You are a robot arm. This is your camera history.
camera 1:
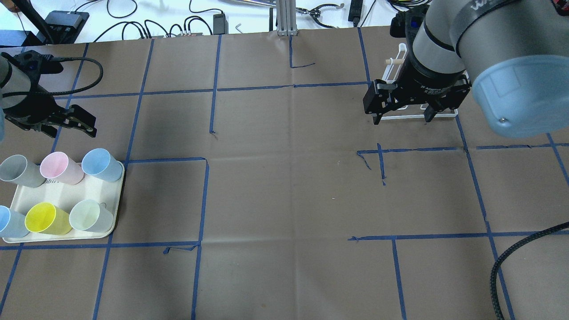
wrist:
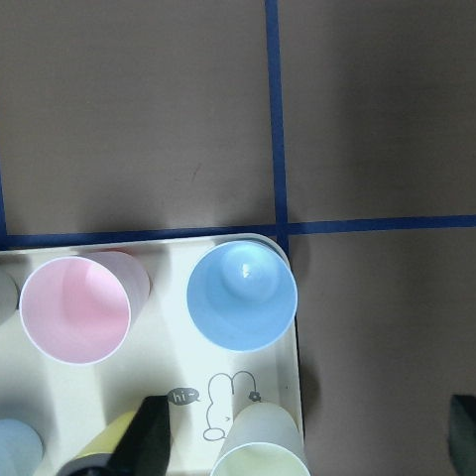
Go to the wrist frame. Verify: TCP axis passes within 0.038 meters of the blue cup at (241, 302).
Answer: no
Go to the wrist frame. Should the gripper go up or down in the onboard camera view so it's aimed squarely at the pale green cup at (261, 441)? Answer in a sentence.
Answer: Camera frame says down.
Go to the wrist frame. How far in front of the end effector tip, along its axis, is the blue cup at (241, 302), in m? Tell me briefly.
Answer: 0.228 meters along the approach axis.
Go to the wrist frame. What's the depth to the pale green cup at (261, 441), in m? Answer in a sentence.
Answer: That's 0.330 meters.
